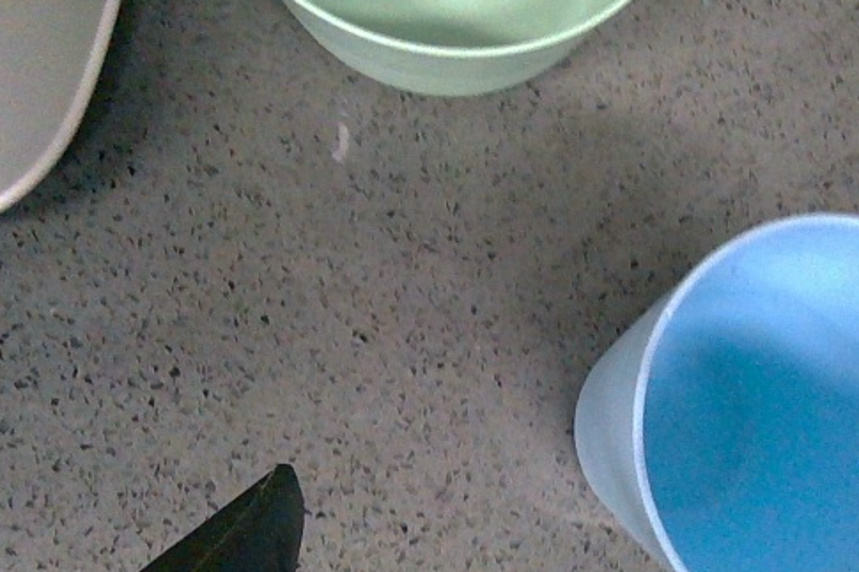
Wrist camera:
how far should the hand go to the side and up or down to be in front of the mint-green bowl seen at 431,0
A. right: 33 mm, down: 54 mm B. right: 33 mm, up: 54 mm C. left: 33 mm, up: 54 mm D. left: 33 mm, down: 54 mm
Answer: C
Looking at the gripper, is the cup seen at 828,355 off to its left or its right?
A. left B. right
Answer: B
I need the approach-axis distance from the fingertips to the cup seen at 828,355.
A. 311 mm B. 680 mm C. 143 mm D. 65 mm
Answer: D
